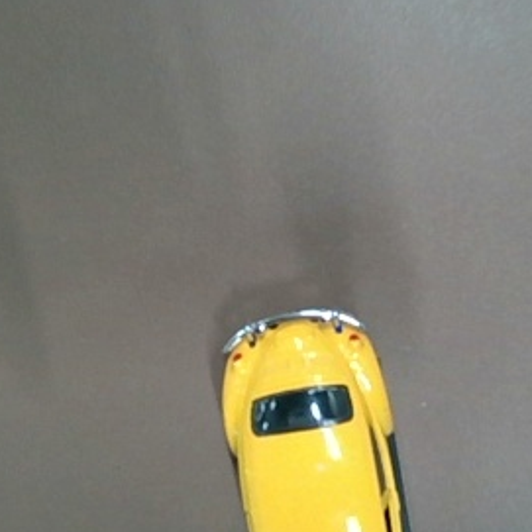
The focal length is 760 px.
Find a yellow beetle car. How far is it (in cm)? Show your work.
Pixel: (307, 413)
Opposite edges: (245, 513), (400, 486)
Size in the image = sqrt((400 - 245)**2 + (513 - 486)**2) = 157 px
True size ~ 4.2 cm
Distance from the camera = focal length * true size / size in the image = 760 * 4.2 / 157 = 20.3 cm
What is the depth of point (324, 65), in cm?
21.7
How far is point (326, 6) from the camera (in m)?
0.215
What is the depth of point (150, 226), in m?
0.222
